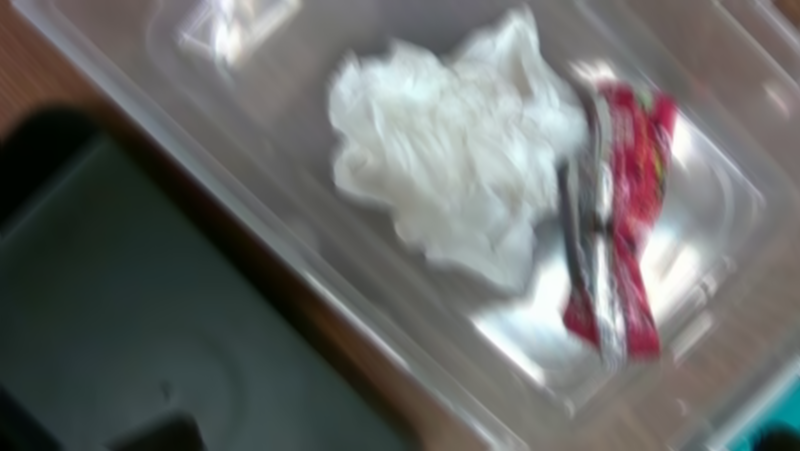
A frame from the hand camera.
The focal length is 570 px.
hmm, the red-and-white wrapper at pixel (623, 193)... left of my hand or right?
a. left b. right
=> b
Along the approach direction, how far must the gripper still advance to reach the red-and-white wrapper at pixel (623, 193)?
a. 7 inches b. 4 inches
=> a
